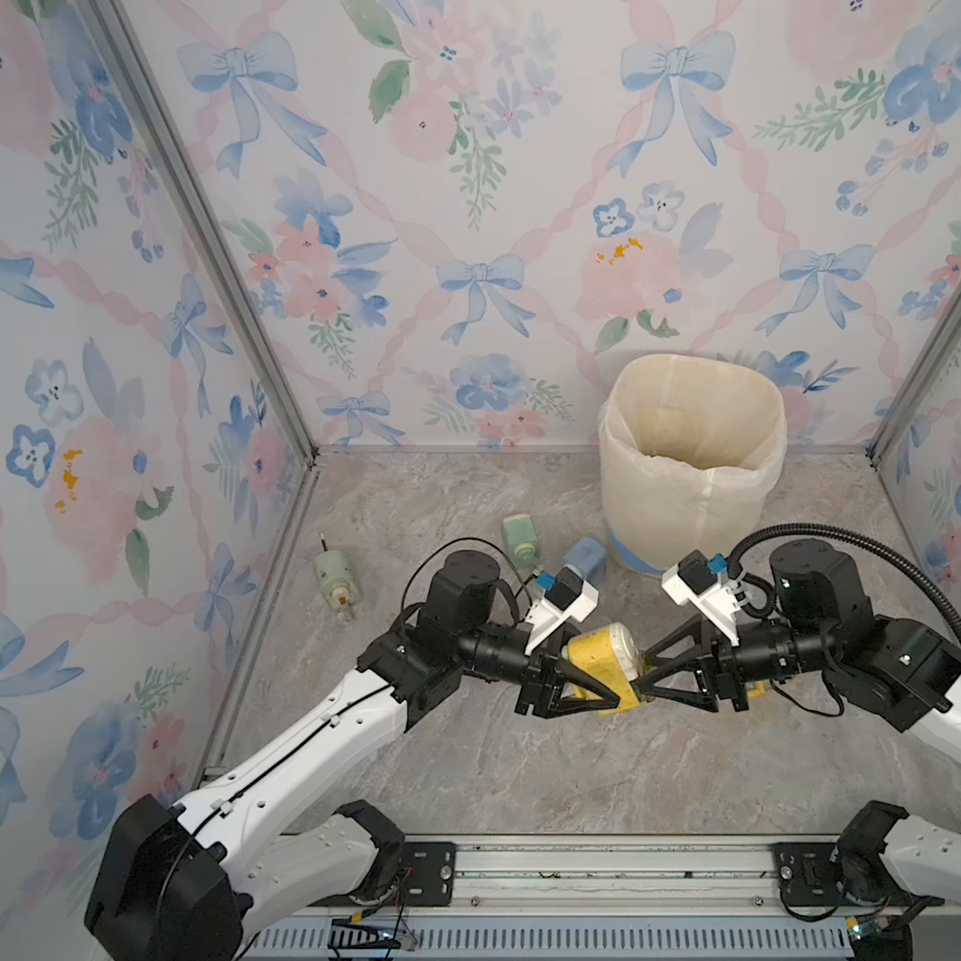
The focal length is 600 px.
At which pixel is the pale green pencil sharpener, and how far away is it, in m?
(338, 583), 0.943 m
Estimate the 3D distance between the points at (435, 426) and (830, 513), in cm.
79.3
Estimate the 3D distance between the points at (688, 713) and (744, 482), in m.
0.360
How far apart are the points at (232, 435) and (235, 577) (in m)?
0.240
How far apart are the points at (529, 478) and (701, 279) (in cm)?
47.8
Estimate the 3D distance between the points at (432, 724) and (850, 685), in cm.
59.6
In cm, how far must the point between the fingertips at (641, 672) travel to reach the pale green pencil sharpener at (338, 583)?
53.9
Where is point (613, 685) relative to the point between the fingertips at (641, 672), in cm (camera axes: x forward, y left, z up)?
-1.6, 3.2, -0.9
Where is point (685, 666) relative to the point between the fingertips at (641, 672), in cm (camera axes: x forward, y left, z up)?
-5.5, -3.4, 2.0
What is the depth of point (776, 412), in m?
0.876
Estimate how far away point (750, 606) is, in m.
0.587
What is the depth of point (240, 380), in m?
1.058
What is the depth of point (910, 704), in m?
0.481
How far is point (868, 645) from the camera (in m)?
0.522
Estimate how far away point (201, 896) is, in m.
0.385
